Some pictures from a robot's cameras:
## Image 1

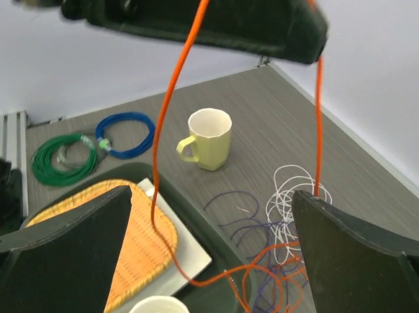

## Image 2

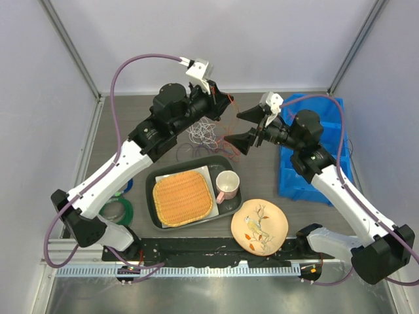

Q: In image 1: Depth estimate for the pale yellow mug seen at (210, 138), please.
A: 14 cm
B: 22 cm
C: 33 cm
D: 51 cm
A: D
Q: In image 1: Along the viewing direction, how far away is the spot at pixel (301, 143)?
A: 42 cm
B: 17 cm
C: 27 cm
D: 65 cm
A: D
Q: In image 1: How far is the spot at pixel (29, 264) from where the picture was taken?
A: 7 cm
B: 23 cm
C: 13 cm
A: A
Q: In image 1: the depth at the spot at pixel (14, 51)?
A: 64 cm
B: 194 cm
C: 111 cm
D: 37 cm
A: A
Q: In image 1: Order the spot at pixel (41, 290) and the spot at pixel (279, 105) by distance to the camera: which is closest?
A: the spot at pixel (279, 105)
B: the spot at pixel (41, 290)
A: B
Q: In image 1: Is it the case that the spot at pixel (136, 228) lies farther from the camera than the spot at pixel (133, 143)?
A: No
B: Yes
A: A
